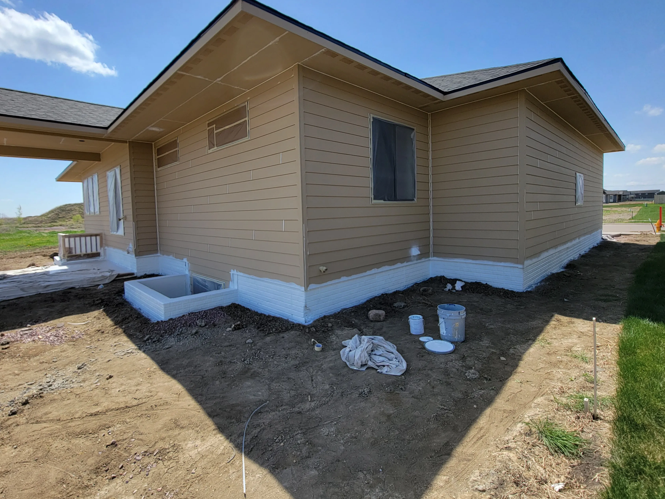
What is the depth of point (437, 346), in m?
3.293
